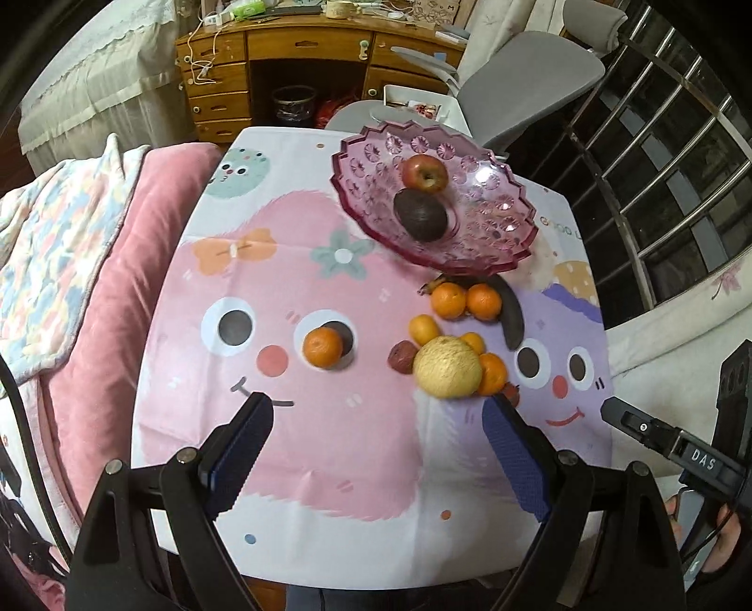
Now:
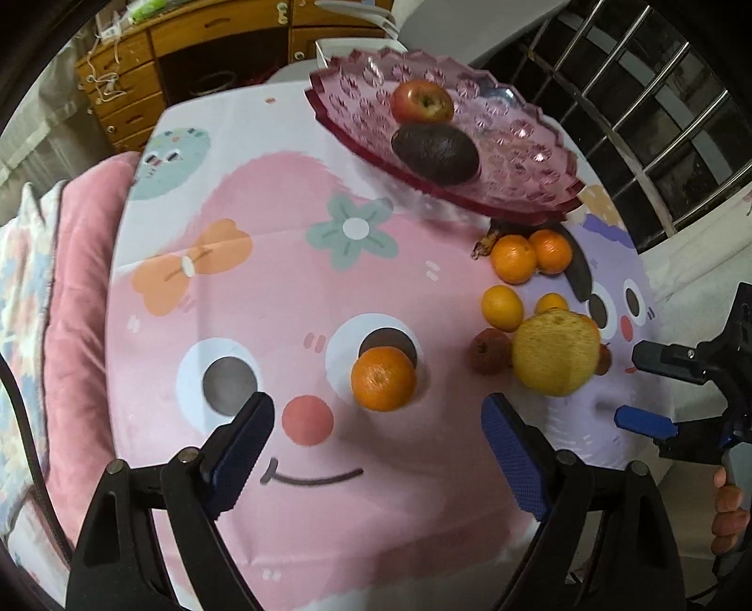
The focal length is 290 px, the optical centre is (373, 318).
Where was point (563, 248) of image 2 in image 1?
[492, 301]
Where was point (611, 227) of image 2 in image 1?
[579, 300]
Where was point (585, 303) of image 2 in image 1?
[515, 353]
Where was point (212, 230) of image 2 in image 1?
[254, 233]
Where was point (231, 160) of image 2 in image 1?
[280, 188]
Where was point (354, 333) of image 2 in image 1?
[317, 319]
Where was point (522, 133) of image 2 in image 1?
[504, 206]
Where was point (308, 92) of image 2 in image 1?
[334, 155]
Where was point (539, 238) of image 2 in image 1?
[475, 290]
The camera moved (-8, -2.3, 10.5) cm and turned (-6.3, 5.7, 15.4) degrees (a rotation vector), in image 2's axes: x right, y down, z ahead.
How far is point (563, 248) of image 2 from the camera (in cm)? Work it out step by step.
Same point in image 1: (492, 301)
Lens distortion: too large to triangulate
Depth by eye ≈ 21.2 cm
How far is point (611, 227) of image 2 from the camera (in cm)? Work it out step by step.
Same point in image 1: (579, 300)
Lens distortion: too large to triangulate
Depth by eye ≈ 30.8 cm
